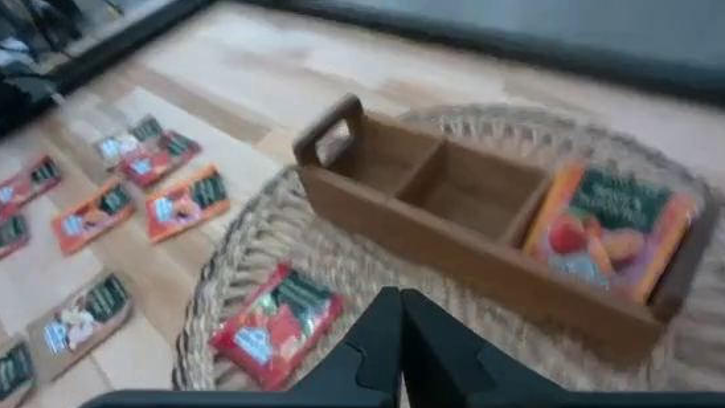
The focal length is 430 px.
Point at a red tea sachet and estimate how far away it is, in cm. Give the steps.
Pixel: (270, 334)
Opposite edges: (242, 367), (313, 280)
Size in the image = sqrt((313 - 242)^2 + (367 - 280)^2) = 112 px
Physical size ≈ 7.4 cm
Depth = focal length * physical size / size in the image = 430 * 7.4 / 112 = 28.4 cm
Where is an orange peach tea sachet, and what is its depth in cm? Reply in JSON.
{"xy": [611, 224], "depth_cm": 22.9}
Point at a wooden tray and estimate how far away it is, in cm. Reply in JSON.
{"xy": [412, 188], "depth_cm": 28.7}
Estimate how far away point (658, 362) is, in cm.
22.6
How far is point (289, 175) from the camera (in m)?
0.390
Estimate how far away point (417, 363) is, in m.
0.084
